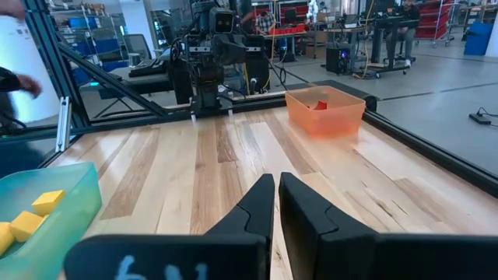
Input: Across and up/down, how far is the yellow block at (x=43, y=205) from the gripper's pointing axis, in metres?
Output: 0.277 metres left, 0.133 metres down
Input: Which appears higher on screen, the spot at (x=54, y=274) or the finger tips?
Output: the finger tips
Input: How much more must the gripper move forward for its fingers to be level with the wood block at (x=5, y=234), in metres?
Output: roughly 0.161 metres
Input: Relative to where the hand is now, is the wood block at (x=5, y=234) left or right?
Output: left
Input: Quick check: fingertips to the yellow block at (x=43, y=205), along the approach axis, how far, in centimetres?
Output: roughly 17.5 centimetres
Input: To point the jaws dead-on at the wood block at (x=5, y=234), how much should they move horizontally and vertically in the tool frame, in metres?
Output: 0.324 metres left, 0.167 metres down
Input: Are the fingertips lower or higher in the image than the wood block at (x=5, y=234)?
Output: higher
